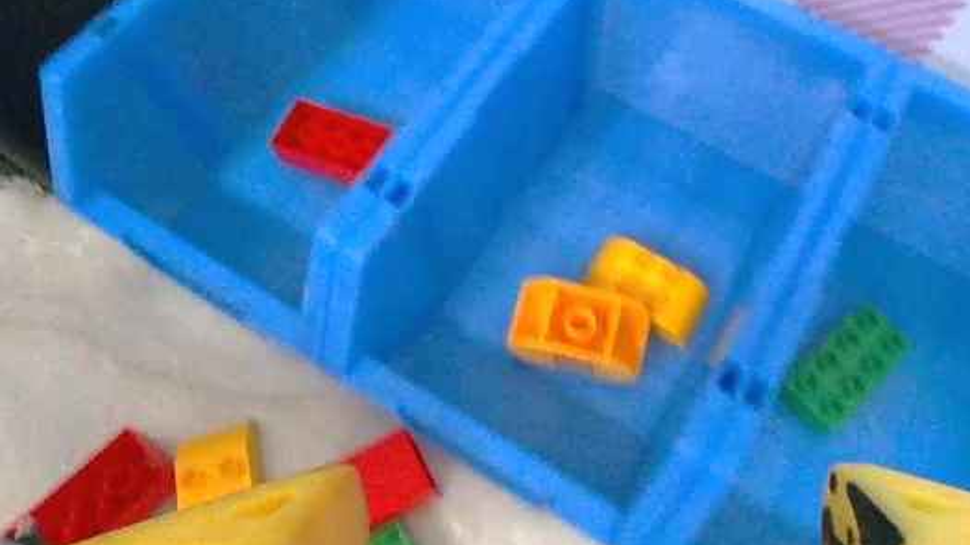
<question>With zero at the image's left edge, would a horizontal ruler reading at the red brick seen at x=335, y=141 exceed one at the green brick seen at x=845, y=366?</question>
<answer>no</answer>
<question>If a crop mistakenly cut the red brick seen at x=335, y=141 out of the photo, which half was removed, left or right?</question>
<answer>left</answer>
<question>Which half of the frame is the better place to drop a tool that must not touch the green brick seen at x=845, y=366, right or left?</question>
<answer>left</answer>
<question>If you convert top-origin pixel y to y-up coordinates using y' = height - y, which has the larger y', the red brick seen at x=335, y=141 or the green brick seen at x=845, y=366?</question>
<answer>the red brick</answer>
